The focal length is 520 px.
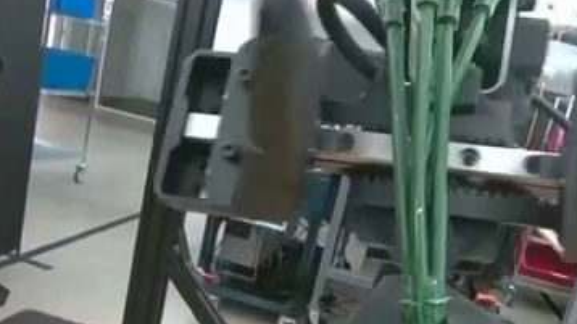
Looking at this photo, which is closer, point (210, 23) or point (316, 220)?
point (210, 23)

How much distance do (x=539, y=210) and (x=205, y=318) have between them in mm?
517

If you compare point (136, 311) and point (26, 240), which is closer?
point (136, 311)

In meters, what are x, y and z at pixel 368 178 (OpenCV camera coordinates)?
(0.027, 0.006, 0.173)

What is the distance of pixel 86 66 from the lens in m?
4.420

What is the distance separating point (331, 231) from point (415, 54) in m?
2.743

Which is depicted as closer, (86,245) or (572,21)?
(86,245)

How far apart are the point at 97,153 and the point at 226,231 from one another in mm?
2946

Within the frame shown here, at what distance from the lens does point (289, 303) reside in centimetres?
281.8

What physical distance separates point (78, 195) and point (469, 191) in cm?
439.9

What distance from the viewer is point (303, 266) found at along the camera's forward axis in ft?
9.381

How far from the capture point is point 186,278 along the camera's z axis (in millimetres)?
612

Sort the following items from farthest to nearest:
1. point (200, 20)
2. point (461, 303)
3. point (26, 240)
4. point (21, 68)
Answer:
point (26, 240) → point (21, 68) → point (200, 20) → point (461, 303)

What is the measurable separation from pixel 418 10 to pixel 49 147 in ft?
15.203

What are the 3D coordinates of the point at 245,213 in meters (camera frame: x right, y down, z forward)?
(-0.012, 0.016, 0.156)

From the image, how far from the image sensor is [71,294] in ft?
8.959

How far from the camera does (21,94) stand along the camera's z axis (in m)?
2.757

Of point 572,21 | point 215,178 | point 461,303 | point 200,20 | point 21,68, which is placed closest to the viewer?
point 461,303

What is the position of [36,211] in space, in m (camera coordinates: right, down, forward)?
(-1.666, 0.347, 3.719)

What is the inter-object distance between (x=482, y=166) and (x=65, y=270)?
10.330 ft

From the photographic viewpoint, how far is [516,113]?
17.9cm

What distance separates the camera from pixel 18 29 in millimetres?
2647

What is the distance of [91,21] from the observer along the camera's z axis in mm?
4251
